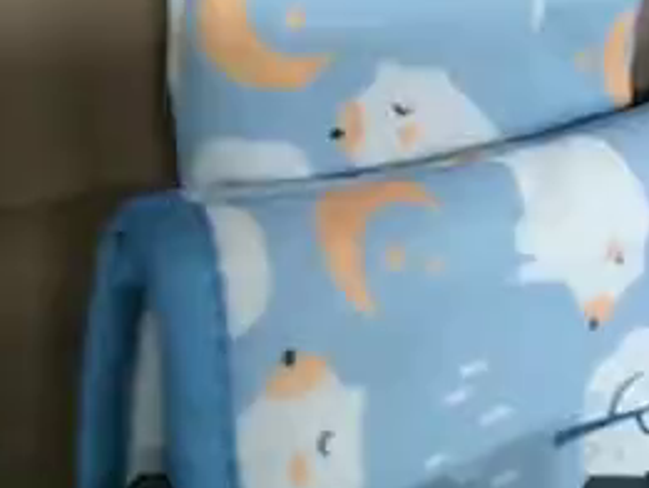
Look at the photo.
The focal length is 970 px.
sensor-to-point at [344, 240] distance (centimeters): 15.1
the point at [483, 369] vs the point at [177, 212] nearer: point at [177, 212]
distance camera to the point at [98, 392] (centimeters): 15.8
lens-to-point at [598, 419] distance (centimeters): 19.2
